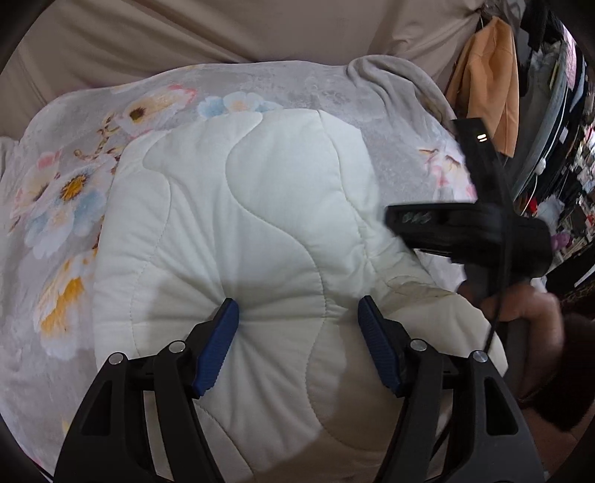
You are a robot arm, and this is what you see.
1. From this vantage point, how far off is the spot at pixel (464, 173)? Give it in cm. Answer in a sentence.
The camera depth at the spot at pixel (464, 173) is 40 centimeters.
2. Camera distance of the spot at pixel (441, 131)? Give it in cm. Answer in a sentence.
In this image, the depth of the spot at pixel (441, 131) is roughly 44 centimeters.
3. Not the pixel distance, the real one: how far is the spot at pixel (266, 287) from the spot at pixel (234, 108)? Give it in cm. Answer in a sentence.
The 3D distance between the spot at pixel (266, 287) and the spot at pixel (234, 108) comes to 36 centimeters.
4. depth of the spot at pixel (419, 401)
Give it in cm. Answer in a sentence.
In this image, the depth of the spot at pixel (419, 401) is roughly 4 centimeters.
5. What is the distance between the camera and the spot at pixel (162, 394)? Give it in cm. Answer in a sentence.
The distance between the camera and the spot at pixel (162, 394) comes out to 5 centimeters.
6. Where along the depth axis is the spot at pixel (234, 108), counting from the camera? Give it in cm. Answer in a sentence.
The depth of the spot at pixel (234, 108) is 35 centimeters.
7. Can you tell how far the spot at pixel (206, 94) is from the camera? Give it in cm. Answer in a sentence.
Measured from the camera, the spot at pixel (206, 94) is 35 centimeters away.
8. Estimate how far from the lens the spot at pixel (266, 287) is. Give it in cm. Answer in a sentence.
In camera coordinates, the spot at pixel (266, 287) has a depth of 12 centimeters.
